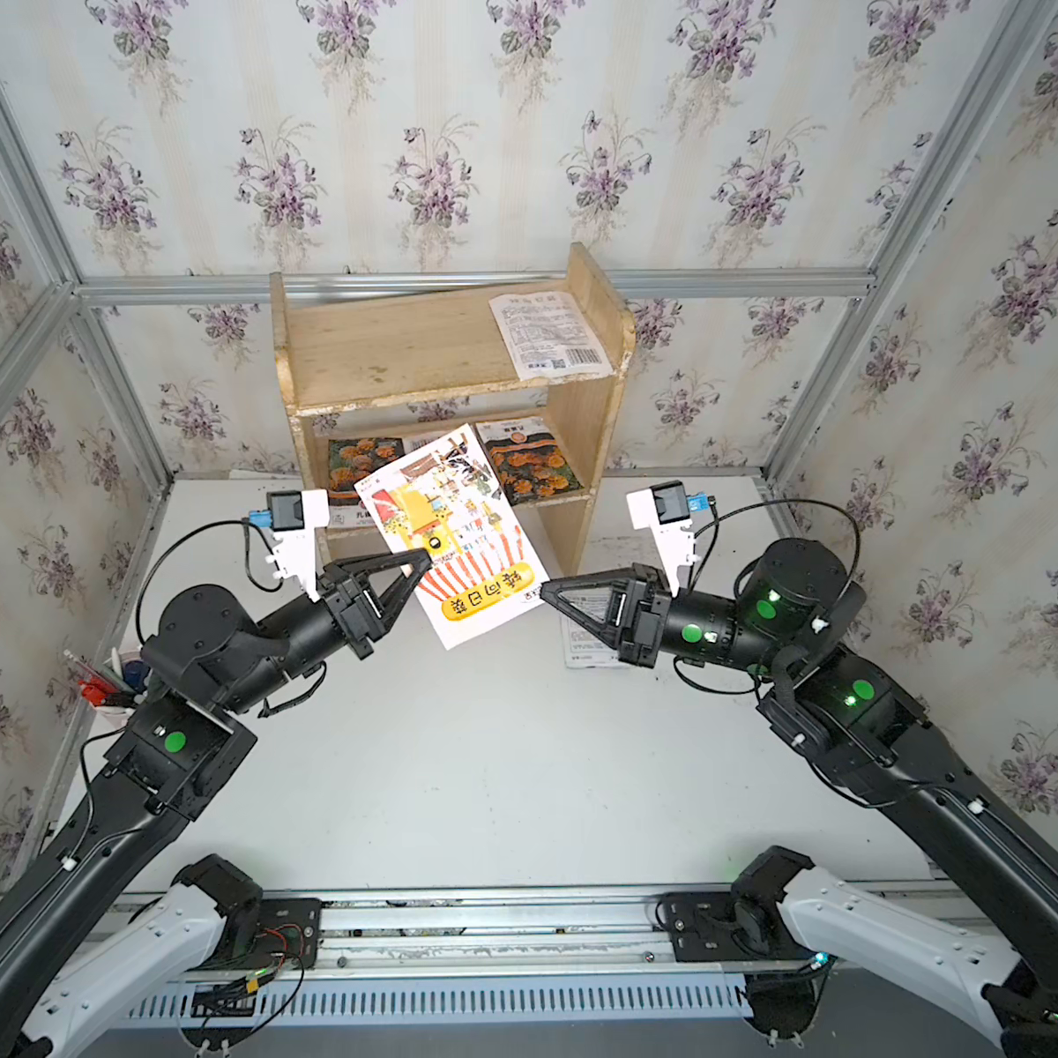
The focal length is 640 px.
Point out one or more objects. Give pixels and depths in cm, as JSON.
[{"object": "white barcode seed bag", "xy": [541, 331], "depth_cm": 78.2}]
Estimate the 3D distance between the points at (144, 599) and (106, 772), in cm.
14.4
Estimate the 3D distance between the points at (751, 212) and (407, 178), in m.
0.489
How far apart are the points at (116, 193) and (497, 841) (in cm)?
99.7
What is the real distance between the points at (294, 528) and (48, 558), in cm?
62.0
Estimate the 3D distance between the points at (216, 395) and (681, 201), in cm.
79.7
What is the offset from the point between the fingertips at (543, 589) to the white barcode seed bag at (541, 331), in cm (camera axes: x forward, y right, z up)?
21.3, 2.9, 29.4
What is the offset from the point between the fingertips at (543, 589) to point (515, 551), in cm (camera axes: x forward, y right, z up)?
-0.4, -2.5, 3.4
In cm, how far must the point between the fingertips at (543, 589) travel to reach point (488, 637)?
6.6
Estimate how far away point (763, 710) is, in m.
0.502
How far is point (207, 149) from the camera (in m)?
0.841
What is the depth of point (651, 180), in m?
0.882
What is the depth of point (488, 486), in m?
0.560
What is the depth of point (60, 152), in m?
0.828
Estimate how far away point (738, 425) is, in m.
1.196
